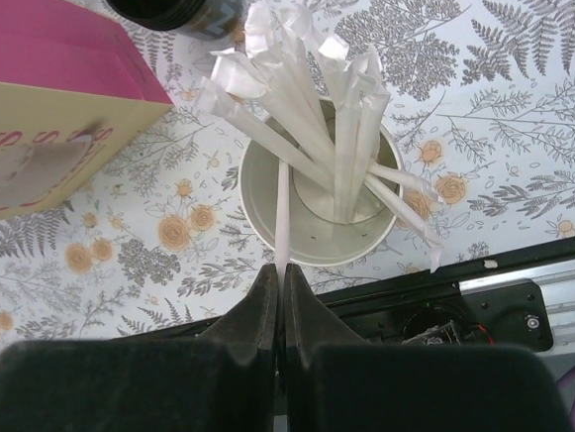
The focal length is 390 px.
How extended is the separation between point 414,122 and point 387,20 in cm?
9.5

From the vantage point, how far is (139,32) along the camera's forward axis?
0.418 metres

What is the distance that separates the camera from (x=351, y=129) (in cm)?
20.4

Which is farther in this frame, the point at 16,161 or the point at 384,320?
the point at 384,320

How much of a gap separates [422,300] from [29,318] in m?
0.520

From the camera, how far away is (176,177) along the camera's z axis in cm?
43.6

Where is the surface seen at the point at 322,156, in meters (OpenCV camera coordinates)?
(0.022, -0.038, 0.249)

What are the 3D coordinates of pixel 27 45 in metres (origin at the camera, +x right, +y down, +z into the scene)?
(-0.183, -0.120, 0.271)

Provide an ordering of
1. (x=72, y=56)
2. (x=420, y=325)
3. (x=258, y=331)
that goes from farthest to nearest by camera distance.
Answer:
(x=420, y=325) → (x=72, y=56) → (x=258, y=331)

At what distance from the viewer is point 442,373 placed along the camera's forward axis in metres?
0.032

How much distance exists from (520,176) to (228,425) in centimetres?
37.8

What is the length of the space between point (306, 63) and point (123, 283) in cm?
39.1

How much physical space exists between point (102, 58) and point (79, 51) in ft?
0.079

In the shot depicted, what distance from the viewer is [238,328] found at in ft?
0.280

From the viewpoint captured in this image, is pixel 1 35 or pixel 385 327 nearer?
pixel 1 35

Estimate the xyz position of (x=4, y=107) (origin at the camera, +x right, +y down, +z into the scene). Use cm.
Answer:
(-18.3, -7.0, 24.9)

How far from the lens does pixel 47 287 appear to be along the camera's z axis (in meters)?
0.514

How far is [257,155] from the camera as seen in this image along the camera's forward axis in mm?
262

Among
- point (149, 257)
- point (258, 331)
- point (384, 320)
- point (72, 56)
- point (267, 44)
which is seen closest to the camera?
point (258, 331)

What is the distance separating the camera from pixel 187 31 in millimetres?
329

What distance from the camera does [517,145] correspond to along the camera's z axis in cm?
34.4

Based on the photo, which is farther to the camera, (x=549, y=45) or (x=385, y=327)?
(x=385, y=327)

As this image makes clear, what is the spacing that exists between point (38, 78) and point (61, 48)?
5.8 centimetres
